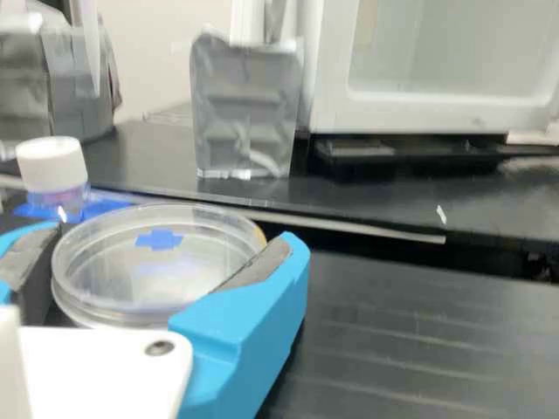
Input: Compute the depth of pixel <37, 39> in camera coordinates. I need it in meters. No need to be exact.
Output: About 0.35 meters.
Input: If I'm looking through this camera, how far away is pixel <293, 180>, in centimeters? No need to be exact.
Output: About 36 centimeters.
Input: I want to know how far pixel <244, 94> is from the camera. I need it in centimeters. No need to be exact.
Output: About 33 centimeters.
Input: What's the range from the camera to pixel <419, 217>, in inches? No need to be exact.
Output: About 12 inches.
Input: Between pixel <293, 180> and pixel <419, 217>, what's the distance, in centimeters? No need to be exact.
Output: About 12 centimeters.
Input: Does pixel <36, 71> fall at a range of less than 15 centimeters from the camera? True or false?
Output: False.
